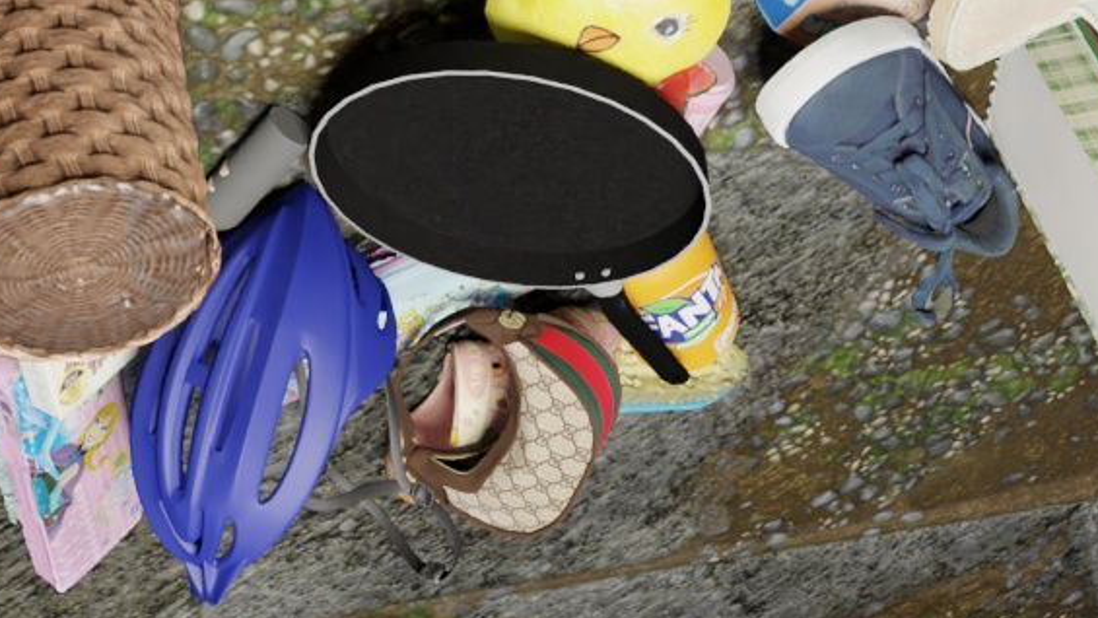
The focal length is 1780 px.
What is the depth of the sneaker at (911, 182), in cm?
110.3
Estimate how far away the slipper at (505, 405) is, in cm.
121.2
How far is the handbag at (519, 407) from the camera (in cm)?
114.1
